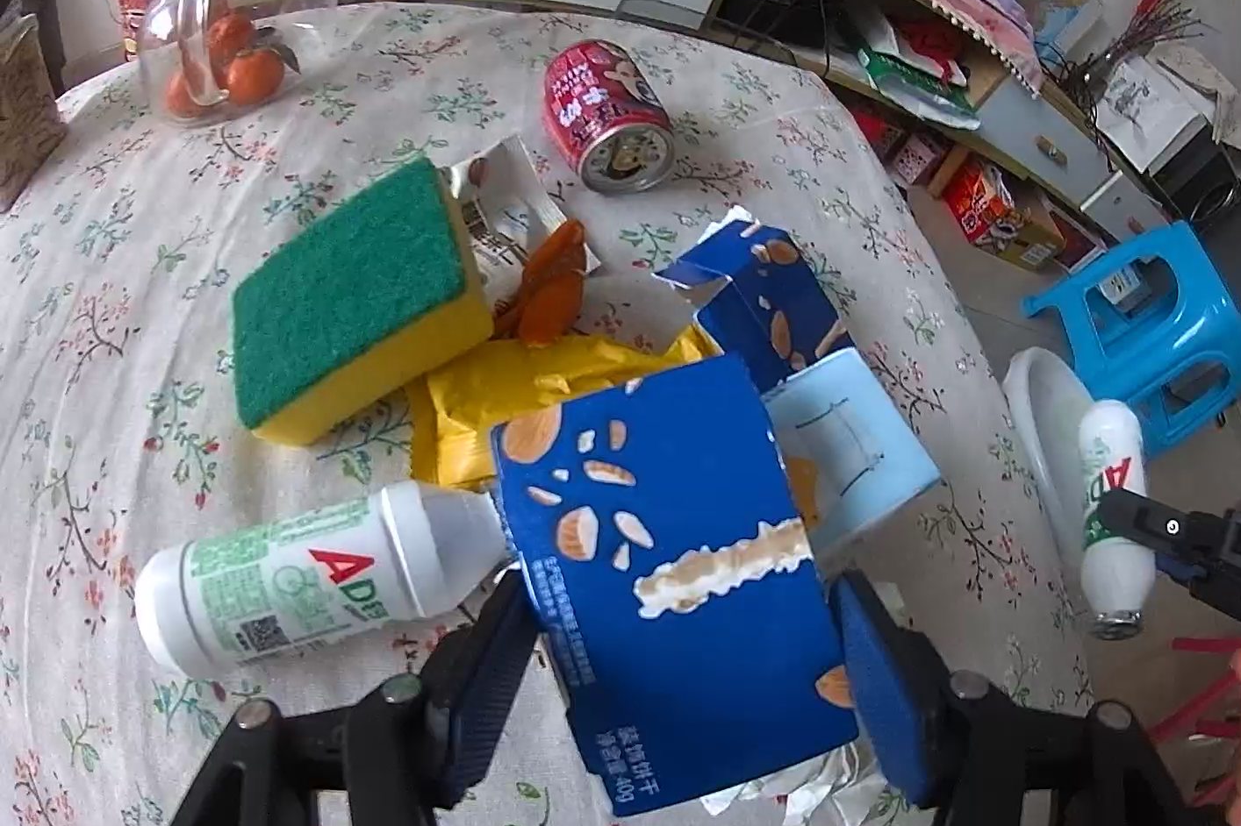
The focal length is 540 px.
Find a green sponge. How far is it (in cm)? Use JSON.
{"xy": [362, 303], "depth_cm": 12.4}
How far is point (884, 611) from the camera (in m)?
0.095
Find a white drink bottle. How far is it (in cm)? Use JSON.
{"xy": [1119, 568], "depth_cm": 16.2}
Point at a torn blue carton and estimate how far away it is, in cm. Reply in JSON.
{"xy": [650, 516], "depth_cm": 10.6}
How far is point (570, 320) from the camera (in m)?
0.188
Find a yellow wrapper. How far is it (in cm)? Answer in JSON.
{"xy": [494, 382], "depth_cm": 16.2}
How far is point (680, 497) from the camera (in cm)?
10.7
